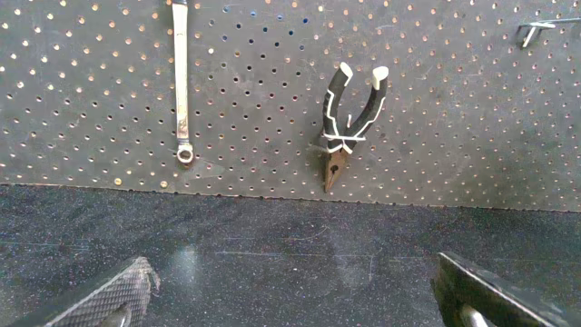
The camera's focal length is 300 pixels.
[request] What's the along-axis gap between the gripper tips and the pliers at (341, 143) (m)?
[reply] The forward offset of the pliers at (341, 143) from the gripper's fingertips along the gripper's axis is 0.228 metres.
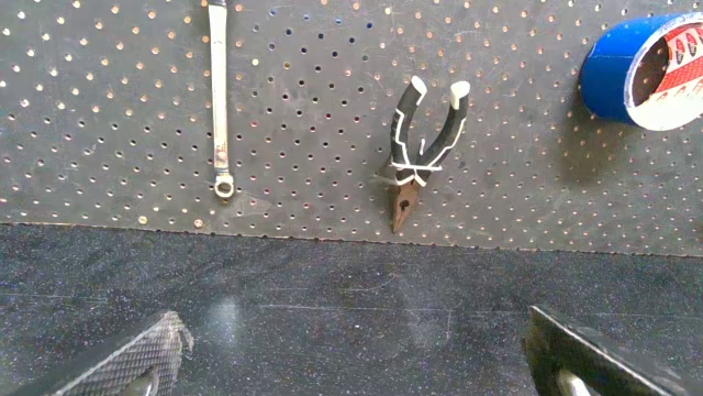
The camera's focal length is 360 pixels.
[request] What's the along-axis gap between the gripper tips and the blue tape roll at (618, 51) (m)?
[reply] The forward offset of the blue tape roll at (618, 51) from the gripper's fingertips along the gripper's axis is 0.251 metres.
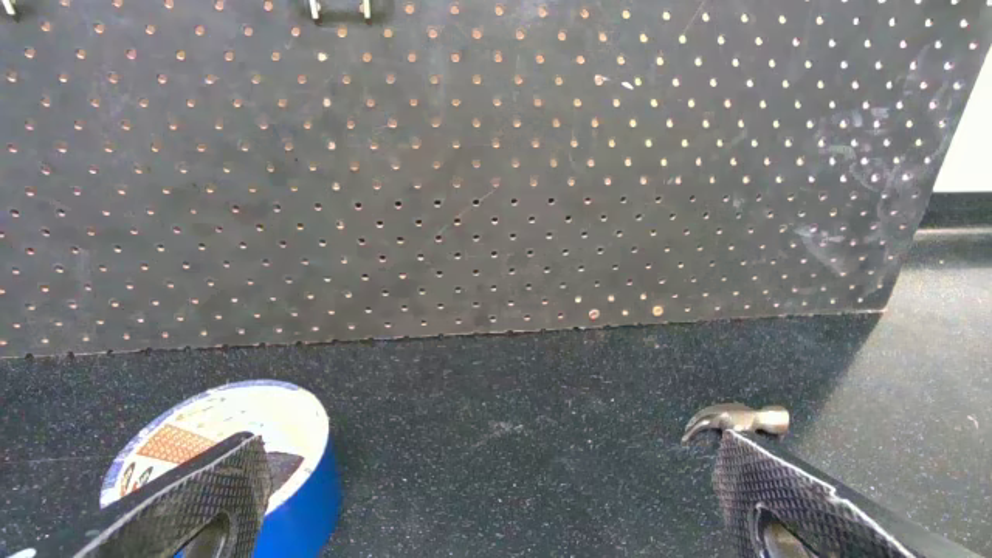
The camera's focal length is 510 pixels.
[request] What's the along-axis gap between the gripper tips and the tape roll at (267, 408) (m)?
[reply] The forward offset of the tape roll at (267, 408) from the gripper's fingertips along the gripper's axis is 0.129 metres.
